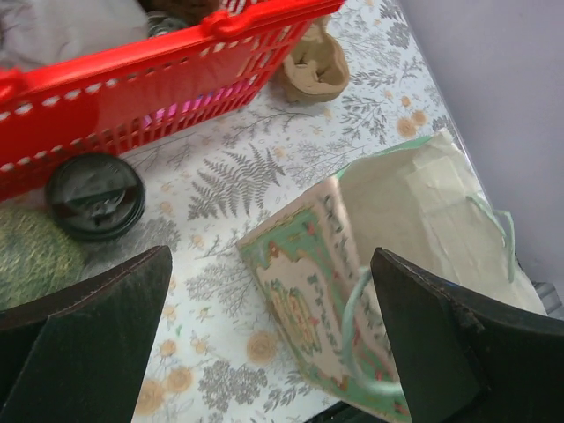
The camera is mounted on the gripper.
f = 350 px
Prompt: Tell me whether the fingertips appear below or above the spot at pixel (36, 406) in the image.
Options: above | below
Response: above

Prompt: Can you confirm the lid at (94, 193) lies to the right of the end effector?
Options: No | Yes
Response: No

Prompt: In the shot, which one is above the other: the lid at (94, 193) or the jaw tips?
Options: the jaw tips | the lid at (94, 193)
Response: the lid at (94, 193)

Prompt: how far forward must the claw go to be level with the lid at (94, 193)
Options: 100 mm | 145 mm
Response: 145 mm

